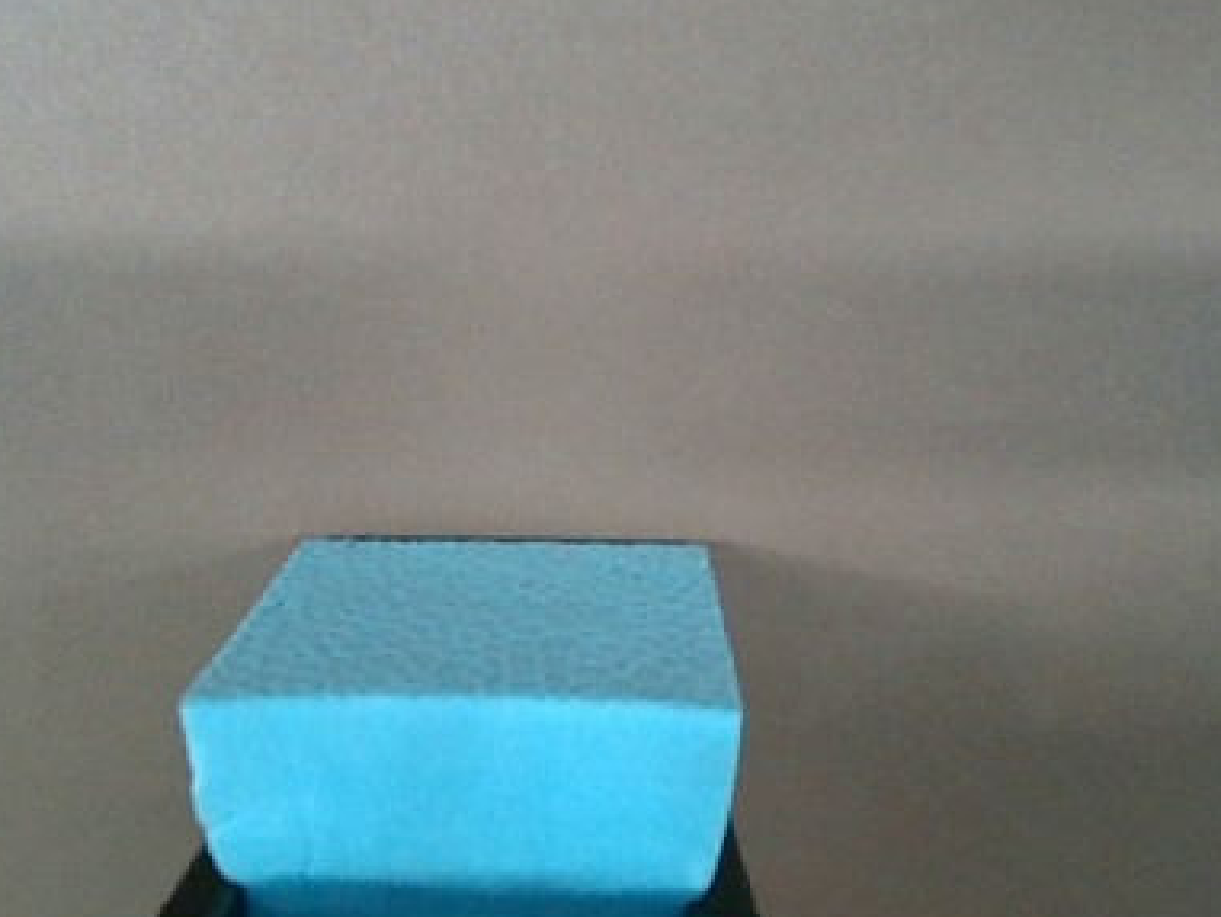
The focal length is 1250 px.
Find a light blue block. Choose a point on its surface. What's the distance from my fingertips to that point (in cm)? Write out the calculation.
Where the fingertips would meet: at (477, 910), depth ≈ 16.4 cm
Light blue block: at (463, 748), depth ≈ 12.8 cm
Ahead = object depth - fingertip depth = 12.8 - 16.4 = -3.6 cm
Right of the fingertips ≈ 0.1 cm
Down from the fingertips ≈ -3.0 cm
Straight-line distance = sqrt(ahead^2 + right^2 + down^2) = sqrt((-3.6)^2 + 0.1^2 + (-3.0)^2) = 4.7 cm
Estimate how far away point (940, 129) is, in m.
0.166
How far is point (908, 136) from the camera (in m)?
0.167
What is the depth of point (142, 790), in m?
0.197
